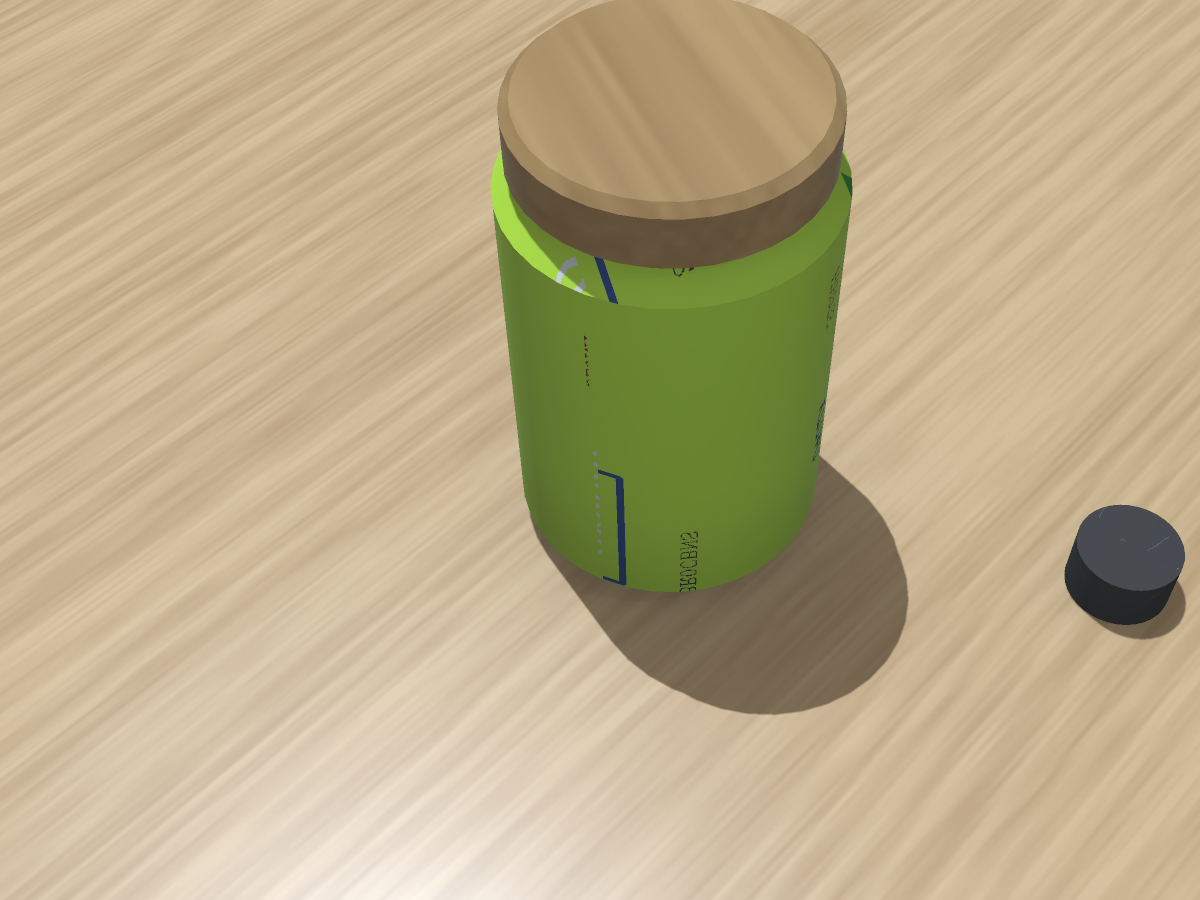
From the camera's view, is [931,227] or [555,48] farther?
[931,227]

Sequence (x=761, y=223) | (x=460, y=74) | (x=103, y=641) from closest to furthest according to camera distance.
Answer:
(x=761, y=223), (x=103, y=641), (x=460, y=74)

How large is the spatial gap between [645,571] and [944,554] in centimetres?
6.8

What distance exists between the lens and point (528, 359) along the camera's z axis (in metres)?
0.297

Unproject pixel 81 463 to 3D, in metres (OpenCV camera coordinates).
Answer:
(-0.121, 0.003, 0.367)

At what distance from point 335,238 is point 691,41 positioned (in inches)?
6.28

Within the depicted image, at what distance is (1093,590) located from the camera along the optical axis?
0.327 metres

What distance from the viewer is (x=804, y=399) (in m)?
0.302

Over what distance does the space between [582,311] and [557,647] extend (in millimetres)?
89

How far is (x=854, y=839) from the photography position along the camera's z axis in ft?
0.993

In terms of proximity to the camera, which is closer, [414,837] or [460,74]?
[414,837]

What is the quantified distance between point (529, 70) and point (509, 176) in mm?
20

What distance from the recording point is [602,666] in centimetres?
32.8

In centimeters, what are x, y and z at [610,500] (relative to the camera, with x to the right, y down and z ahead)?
(0.2, 1.0, 31.2)

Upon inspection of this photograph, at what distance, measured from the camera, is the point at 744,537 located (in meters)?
0.323

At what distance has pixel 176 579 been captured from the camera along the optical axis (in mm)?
346

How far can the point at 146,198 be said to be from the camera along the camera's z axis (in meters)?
0.425

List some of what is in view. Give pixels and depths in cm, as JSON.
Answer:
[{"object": "jar", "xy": [671, 283], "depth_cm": 26.5}]
